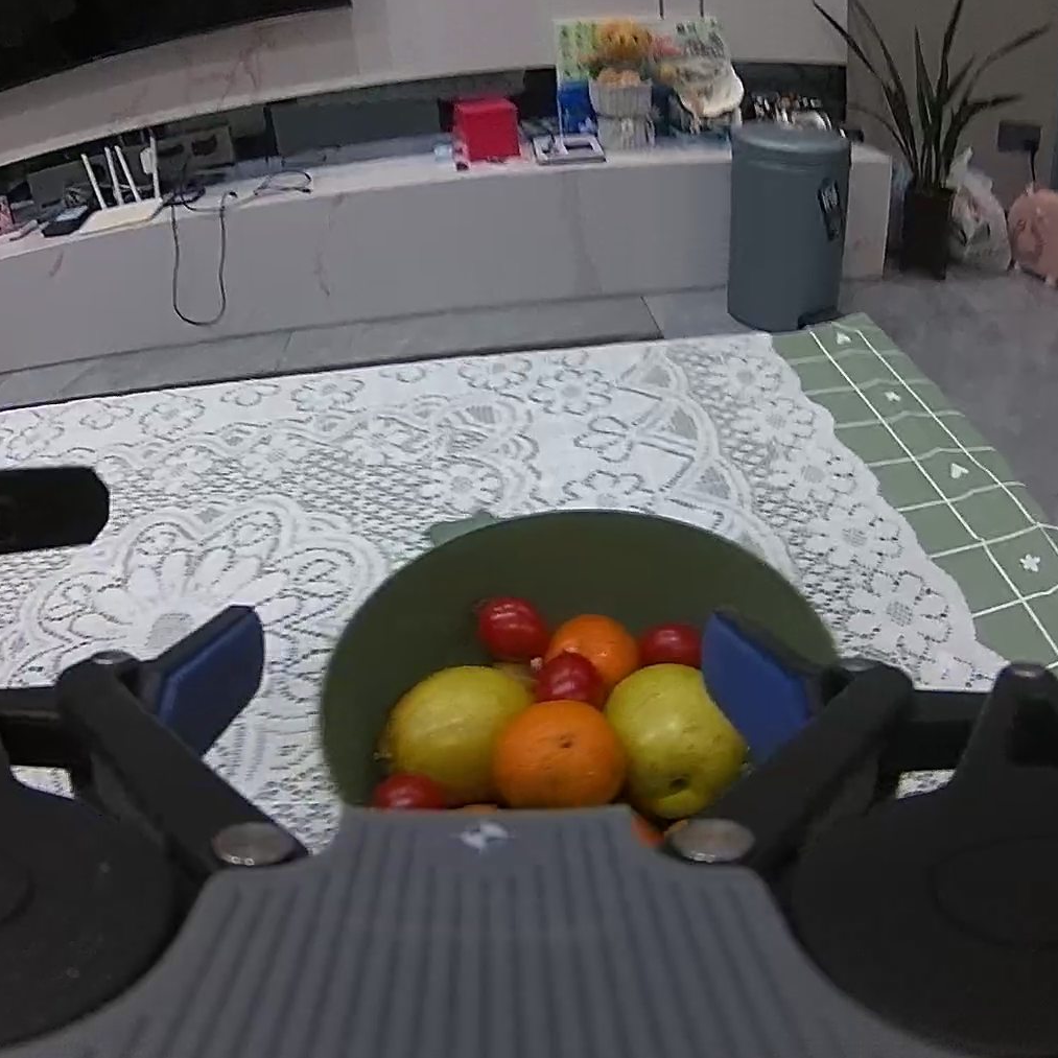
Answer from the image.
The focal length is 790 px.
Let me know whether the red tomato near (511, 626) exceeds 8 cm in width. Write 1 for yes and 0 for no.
0
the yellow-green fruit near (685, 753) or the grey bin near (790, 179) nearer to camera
yellow-green fruit
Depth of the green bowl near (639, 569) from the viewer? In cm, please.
35.0
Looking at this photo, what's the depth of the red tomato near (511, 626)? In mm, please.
342
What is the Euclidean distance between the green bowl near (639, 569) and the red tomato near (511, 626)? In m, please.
0.064
